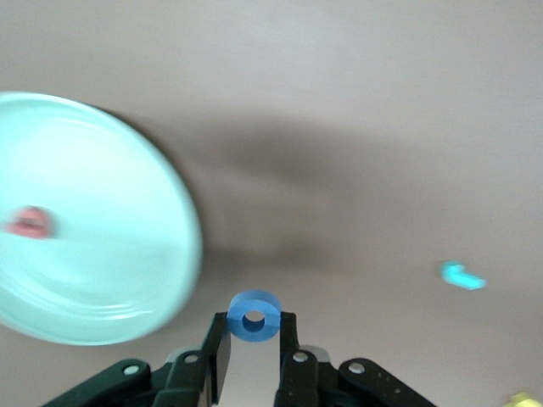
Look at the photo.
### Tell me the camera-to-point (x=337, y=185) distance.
248 mm.

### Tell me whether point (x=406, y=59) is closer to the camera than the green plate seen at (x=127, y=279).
Yes.

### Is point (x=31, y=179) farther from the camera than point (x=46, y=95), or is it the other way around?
Point (x=31, y=179).

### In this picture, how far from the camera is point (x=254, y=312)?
165 mm.

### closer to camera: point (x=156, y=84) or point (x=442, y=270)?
Point (x=156, y=84).

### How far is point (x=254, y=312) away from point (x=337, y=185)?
123 mm.

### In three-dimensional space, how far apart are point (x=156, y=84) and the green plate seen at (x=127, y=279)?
159 mm.

